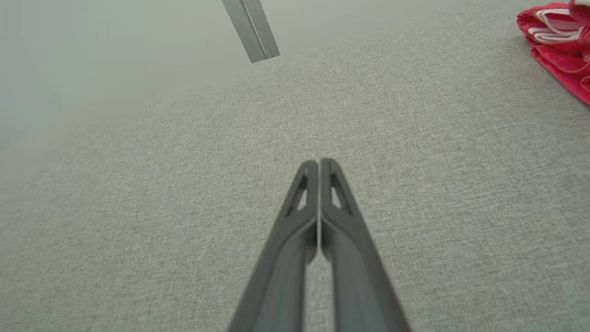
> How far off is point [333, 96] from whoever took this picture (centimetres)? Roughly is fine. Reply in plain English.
Seen from the camera, point [333, 96] lies at a depth of 31 centimetres.
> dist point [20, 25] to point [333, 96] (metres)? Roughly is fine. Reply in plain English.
Point [20, 25] and point [333, 96] sit about 0.83 metres from each other.
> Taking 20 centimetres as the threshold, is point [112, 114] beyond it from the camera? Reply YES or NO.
YES
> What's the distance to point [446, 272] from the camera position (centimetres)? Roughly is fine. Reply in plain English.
The depth of point [446, 272] is 17 centimetres.
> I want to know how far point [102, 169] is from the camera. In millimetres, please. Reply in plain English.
The estimated depth of point [102, 169] from the camera is 348 millimetres.
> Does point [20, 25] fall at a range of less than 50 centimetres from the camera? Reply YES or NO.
NO
